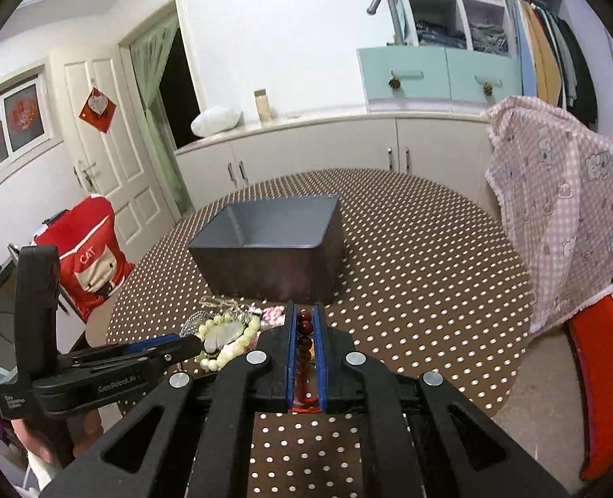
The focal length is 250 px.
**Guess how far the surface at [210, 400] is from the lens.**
0.060 m

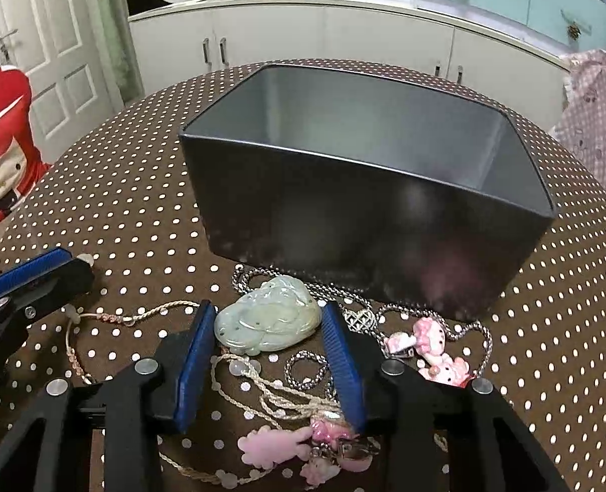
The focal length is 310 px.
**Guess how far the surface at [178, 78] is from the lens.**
0.974 m

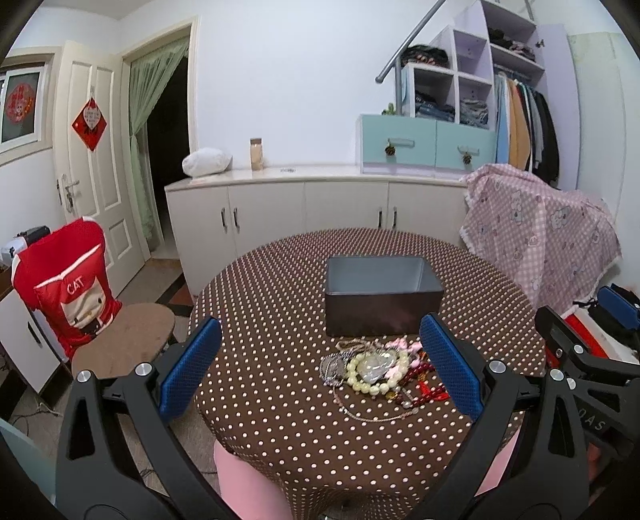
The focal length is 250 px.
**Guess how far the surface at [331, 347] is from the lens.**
0.275 m

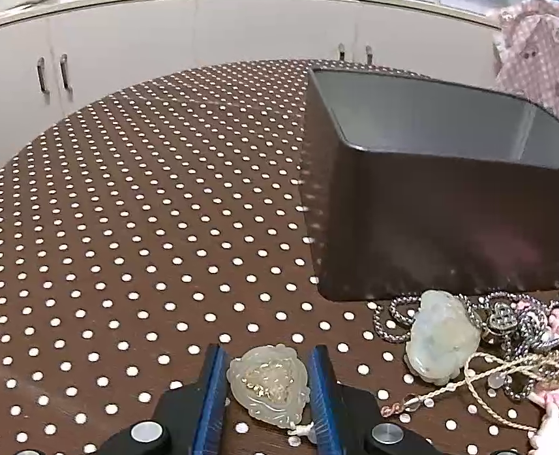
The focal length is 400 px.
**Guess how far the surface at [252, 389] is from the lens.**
0.119 m

